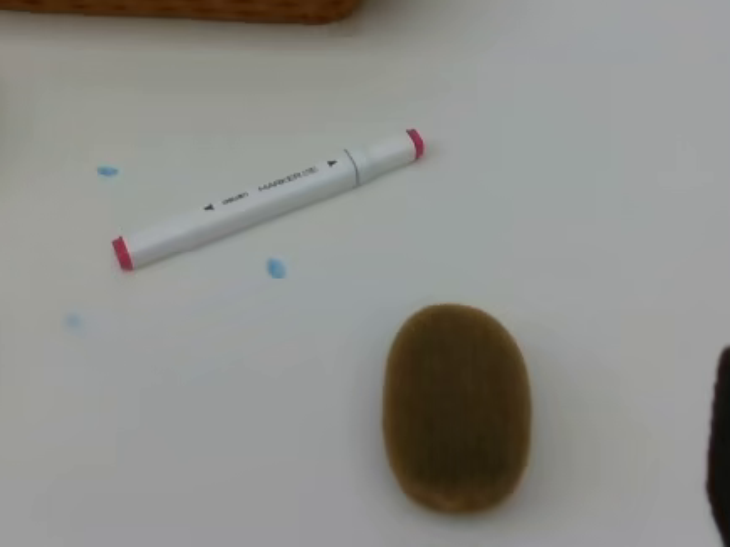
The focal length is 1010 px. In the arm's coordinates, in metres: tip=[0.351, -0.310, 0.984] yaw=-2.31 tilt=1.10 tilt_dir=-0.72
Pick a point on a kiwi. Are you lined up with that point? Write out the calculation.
Kiwi: at (457, 406)
Going straight down, the gripper lands: below the image
Gap right in the image ≈ 0.043 m
Gap up in the image ≈ 0.109 m
Image right, in the arm's axes = (cos(yaw), sin(yaw)) = (cos(-2.31), sin(-2.31)) = (-0.674, -0.739)
Image up, in the arm's axes = (-sin(yaw), cos(yaw)) = (0.739, -0.674)
Move = gap right · image right + gap up · image up = 0.043 · (-0.674, -0.739) + 0.109 · (0.739, -0.674) = (0.052, -0.105) m
Target = tip + move = (0.351, -0.310) + (0.052, -0.105) = (0.403, -0.415) m
Distance to move = √(0.052² + (-0.105)²) = 0.117 m
Lined up (within 0.02 m)? 0.117 ≥ 0.02, so no
